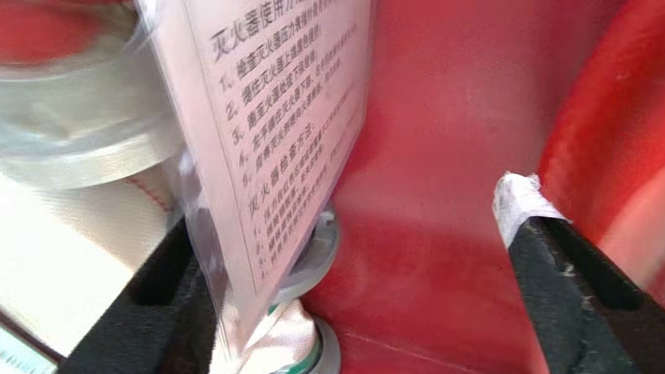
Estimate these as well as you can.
[request] Checking: how far is the surface at (x=439, y=266) from my camera right now? (Unit: inches) Tell me briefly.
[reply] About 12.6 inches.
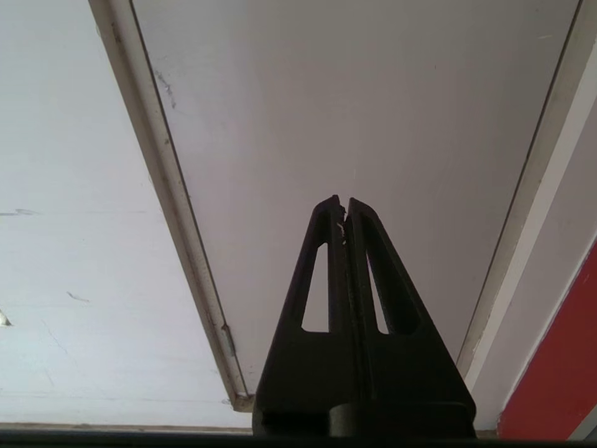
[request] Checking: how far is the surface at (x=581, y=315) from my camera right now? (Unit: inches) Tell me briefly.
[reply] About 25.2 inches.
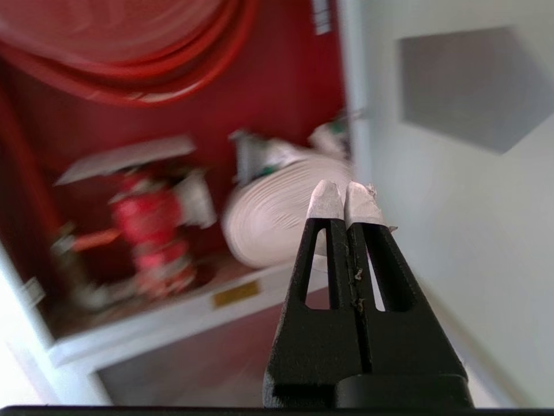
[request] Checking: how far is the valve @ (x=150, y=231) from my camera right now? (Unit: inches) Tell me briefly.
[reply] About 26.5 inches.
